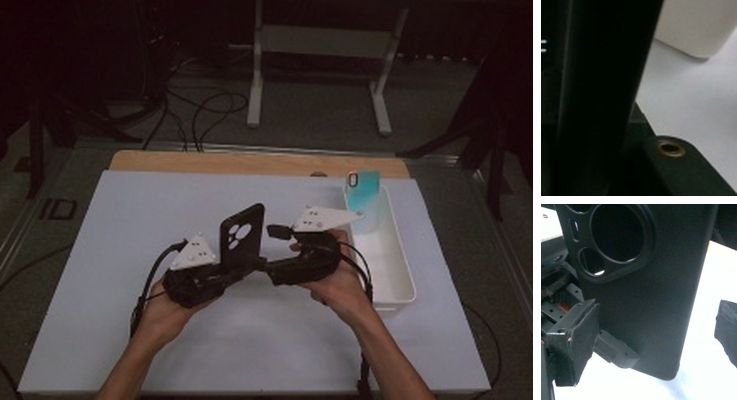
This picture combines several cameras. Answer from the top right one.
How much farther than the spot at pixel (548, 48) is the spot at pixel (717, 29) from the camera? The depth of the spot at pixel (717, 29) minus the depth of the spot at pixel (548, 48) comes out to 130 mm.
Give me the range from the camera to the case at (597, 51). Measured from the camera, the case at (597, 51) is 54 mm away.
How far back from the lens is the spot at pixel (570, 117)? Measured from the camera, the spot at pixel (570, 117) is 64 mm away.
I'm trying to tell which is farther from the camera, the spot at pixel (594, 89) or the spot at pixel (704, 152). Comparing how far the spot at pixel (594, 89) and the spot at pixel (704, 152) are from the camera, the farther is the spot at pixel (704, 152).
